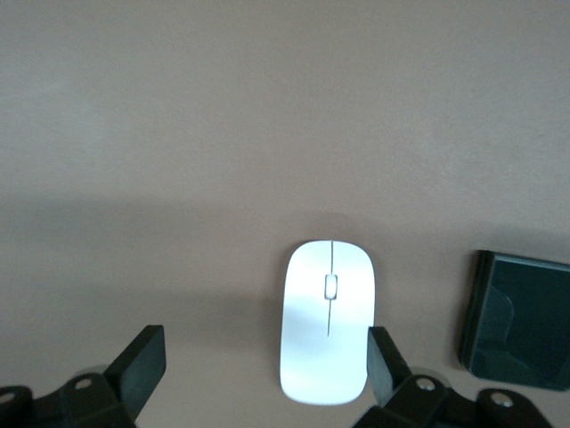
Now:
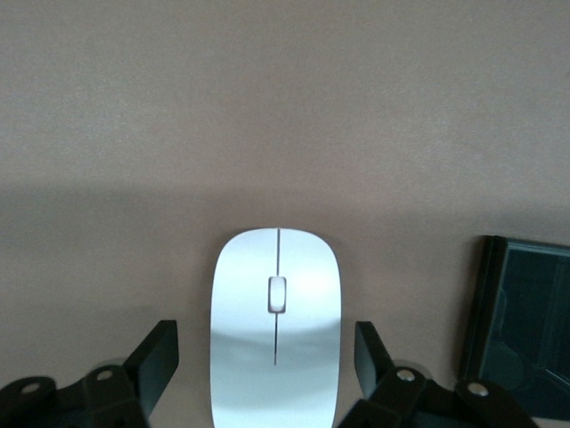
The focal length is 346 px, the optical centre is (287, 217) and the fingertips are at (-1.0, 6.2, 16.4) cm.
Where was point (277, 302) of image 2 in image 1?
[330, 292]
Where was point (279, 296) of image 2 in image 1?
[332, 288]
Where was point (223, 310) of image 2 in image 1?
[293, 297]
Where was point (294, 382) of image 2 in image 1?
[340, 350]
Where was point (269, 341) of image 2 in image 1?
[324, 319]
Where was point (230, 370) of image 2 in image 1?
[295, 339]
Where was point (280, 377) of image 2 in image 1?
[331, 347]
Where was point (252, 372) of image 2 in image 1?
[311, 341]
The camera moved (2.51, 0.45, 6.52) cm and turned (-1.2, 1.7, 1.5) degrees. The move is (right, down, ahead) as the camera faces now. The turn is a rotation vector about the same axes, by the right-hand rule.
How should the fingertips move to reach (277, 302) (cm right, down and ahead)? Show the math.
In image 1: (330, 292)
Lens distortion: small
Without the rotation = (330, 292) rotated by (1.2, -1.7, -1.5) degrees = (321, 283)
Disparity in x = 321 − 277 = 44 px
Pixels from centre = 321 − 287 = 34 px
Depth = (focal length × move right − pixels from centre × move ahead) ÷ disparity = (346 × 2.51 − 34 × 6.52) ÷ 44 = (868.46 − 221.68) ÷ 44 = 646.78 ÷ 44 = 14.7 cm
Right of the camera = (x − centre x) × depth ÷ focal length = (277 − 287) × 14.7 ÷ 346 = -0.4 cm
Down from the camera = (y − centre y) × depth ÷ focal length = (302 − 217) × 14.7 ÷ 346 = 3.6 cm
From the fingertips = (right, down, depth) − fingertips = (-0.4, 3.6, 14.7) − (-1.0, 6.2, 16.4) = (0.6, -2.6, -1.7) cm
Between the fingers? no
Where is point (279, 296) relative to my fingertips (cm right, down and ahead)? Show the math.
In image 1: (332, 288)
Lens distortion: small
Without the rotation = (332, 288) rotated by (1.2, -1.7, -1.5) degrees = (323, 279)
Disparity in x = 323 − 279 = 44 px
Pixels from centre = 323 − 287 = 36 px
Depth = (focal length × move right − pixels from centre × move ahead) ÷ disparity = (346 × 2.51 − 36 × 6.52) ÷ 44 = (868.46 − 234.72) ÷ 44 = 633.74 ÷ 44 = 14.4 cm
Right of the camera = (x − centre x) × depth ÷ focal length = (279 − 287) × 14.4 ÷ 346 = -0.3 cm
Down from the camera = (y − centre y) × depth ÷ focal length = (296 − 217) × 14.4 ÷ 346 = 3.3 cm
From the fingertips = (right, down, depth) − fingertips = (-0.3, 3.3, 14.4) − (-1.0, 6.2, 16.4) = (0.7, -2.9, -2.0) cm
Between the fingers? no
